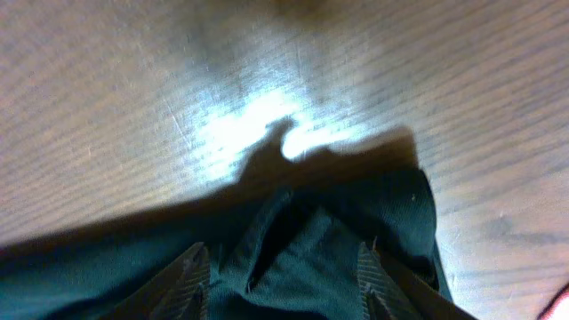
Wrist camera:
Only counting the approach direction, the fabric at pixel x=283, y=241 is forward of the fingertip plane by 1.9 cm.
